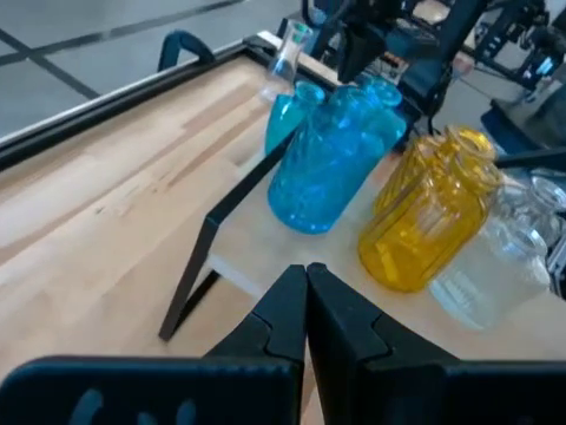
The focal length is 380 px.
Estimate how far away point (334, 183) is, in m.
0.286
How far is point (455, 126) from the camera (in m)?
0.305
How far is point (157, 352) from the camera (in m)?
0.350
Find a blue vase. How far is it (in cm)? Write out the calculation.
Location: (335, 151)
Edge pixels: (283, 222), (373, 98)
Size in pixels = √((373 − 283)² + (222 − 98)²) = 153 px
Physical size ≈ 11.4 cm
Depth = focal length × physical size / size in pixels = 380 × 11.4 / 153 = 28.3 cm
